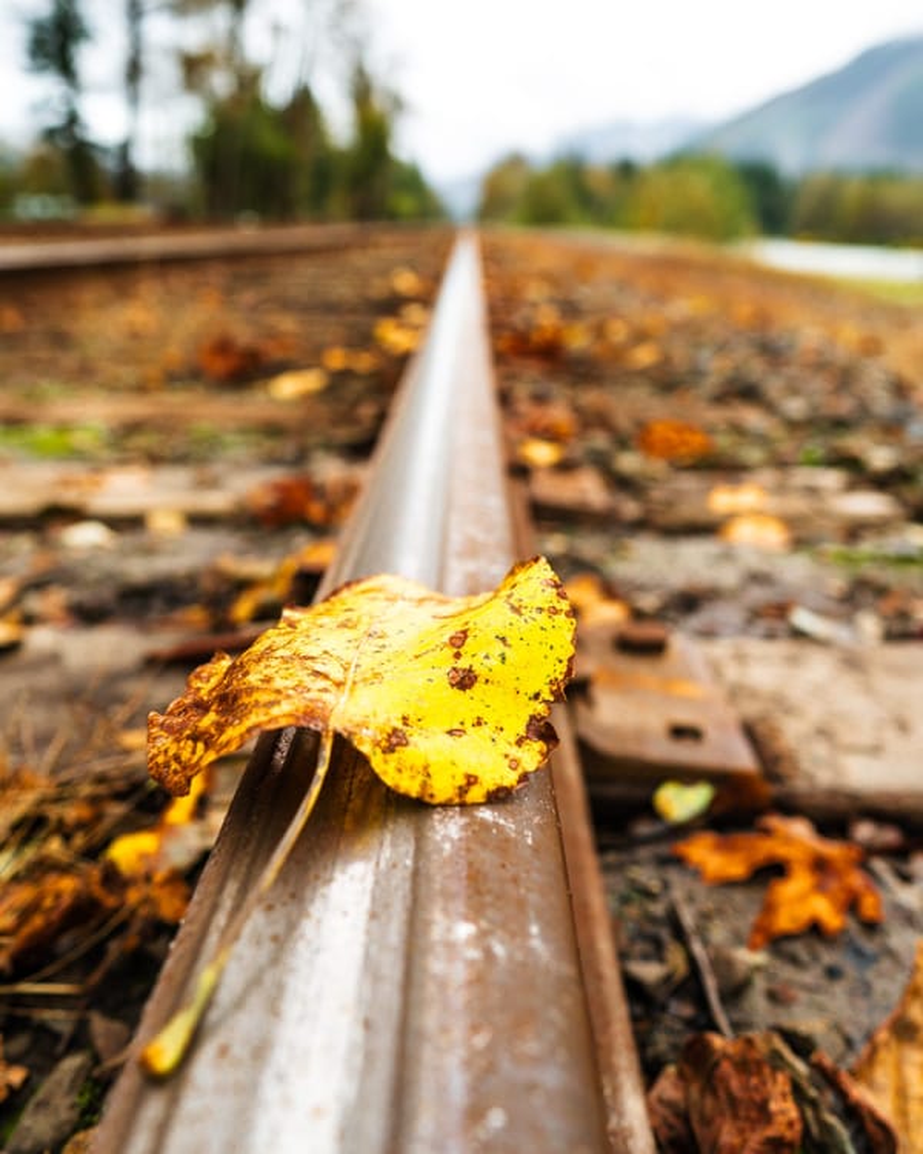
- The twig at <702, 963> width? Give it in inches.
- Around 0.2 inches across.
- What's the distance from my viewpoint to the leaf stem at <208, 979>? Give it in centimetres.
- About 25.7 centimetres.
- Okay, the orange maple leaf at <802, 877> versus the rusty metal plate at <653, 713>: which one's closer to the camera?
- The orange maple leaf, it seems.
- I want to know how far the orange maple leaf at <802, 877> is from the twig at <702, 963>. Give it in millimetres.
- Estimated: 64 millimetres.
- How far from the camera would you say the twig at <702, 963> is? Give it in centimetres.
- The depth is 42.4 centimetres.
